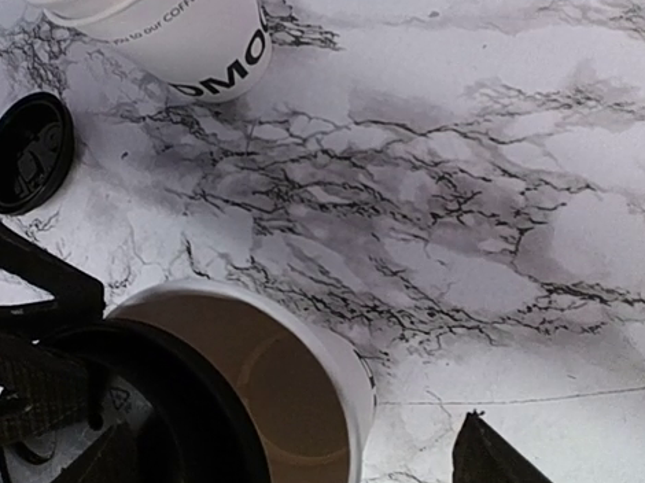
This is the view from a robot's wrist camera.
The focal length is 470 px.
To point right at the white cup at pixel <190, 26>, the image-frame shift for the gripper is up.
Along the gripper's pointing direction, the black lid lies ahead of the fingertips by 23.9 cm.
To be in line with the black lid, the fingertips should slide 19.2 cm to the left.
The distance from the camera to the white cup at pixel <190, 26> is 19.0 cm.
